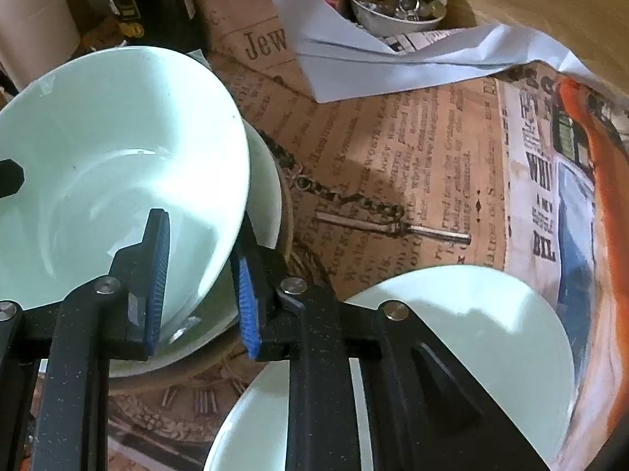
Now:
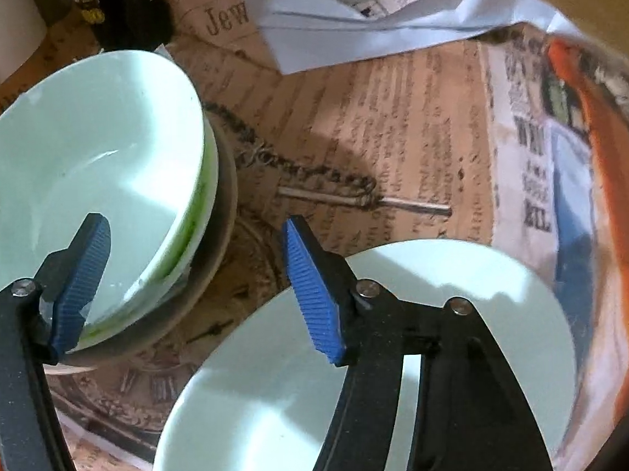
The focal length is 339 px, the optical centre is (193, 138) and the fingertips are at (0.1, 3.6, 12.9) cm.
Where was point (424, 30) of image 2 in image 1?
[448, 66]
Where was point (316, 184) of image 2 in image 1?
[350, 211]
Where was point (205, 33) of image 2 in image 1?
[243, 56]
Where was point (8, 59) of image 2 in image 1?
[38, 65]
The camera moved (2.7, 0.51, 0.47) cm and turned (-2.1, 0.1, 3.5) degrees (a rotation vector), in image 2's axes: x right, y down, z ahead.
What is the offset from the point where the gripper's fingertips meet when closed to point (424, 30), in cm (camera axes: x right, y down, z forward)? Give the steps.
In image 1: (448, 66)
Lens distortion: too large to triangulate
Depth ~ 23.4 cm
Right of the camera ~ 20.2 cm
Down from the camera ~ -9.4 cm
From the fingertips = (right, down, depth) - fingertips = (20.2, -9.4, 23.4) - (0.1, 3.6, 12.9) = (20.1, -13.0, 10.5) cm
Is that point where the fingertips would close? no
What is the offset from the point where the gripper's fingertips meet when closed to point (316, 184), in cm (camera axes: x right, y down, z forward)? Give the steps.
In image 1: (350, 211)
Lens distortion: too large to triangulate
Depth ~ 18.2 cm
Right of the camera ~ 7.0 cm
Down from the camera ~ 2.6 cm
From the fingertips = (right, down, depth) - fingertips = (7.0, 2.6, 18.2) - (0.1, 3.6, 12.9) = (6.9, -1.0, 5.3) cm
Is that point where the fingertips would close? no
